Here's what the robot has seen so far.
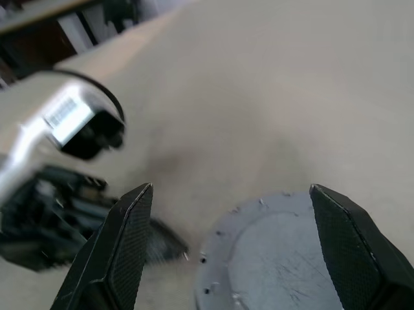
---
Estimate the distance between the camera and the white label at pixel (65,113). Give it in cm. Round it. around 17 centimeters
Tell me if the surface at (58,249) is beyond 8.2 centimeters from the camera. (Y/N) Y
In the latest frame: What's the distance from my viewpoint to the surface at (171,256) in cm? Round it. around 15 centimeters
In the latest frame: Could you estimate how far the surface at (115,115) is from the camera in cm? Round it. around 19 centimeters
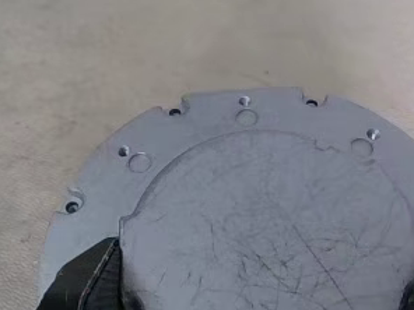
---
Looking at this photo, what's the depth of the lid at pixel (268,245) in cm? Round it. around 10 centimeters
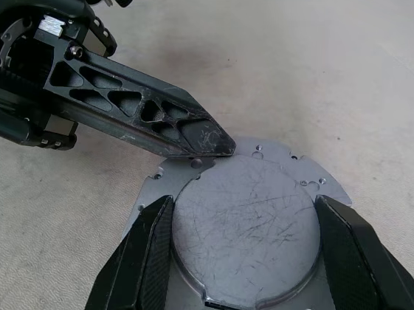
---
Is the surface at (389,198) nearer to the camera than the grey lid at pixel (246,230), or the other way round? the grey lid at pixel (246,230)
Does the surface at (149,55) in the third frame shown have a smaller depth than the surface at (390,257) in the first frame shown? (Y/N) N
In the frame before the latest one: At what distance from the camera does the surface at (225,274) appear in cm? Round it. around 10 centimeters
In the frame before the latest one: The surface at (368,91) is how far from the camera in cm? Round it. around 18 centimeters
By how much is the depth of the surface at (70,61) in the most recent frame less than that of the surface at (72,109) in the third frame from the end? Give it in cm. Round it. 6 centimeters
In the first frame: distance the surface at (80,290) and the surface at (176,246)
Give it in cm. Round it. around 10 centimeters
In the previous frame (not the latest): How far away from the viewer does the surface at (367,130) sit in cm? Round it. around 12 centimeters
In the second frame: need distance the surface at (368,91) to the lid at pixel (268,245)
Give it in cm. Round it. around 10 centimeters
